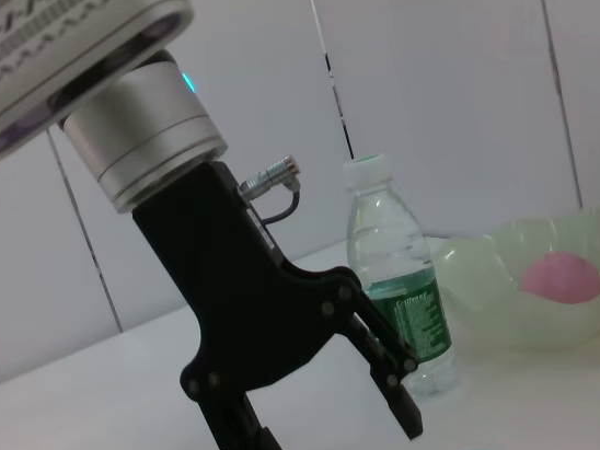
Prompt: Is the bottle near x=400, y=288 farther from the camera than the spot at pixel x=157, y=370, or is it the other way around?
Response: spot at pixel x=157, y=370

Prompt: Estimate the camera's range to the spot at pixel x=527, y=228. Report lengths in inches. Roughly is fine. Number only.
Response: 25

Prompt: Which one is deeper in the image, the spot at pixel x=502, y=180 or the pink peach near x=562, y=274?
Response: spot at pixel x=502, y=180

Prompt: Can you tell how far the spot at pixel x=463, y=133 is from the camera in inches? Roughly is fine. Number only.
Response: 31

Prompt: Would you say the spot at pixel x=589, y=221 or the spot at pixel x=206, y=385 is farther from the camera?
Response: spot at pixel x=589, y=221

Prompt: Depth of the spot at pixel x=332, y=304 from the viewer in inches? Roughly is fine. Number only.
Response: 11

